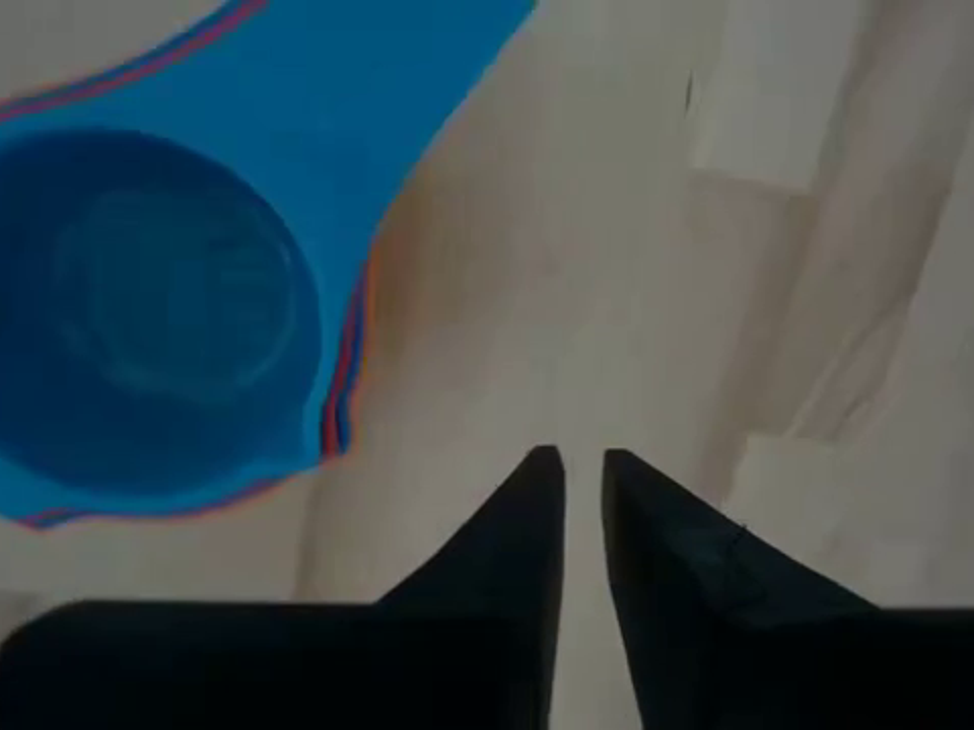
lateral move to align with the light blue cup at (130, 232): left 95 mm
gripper advance to level with the light blue cup at (130, 232): 42 mm
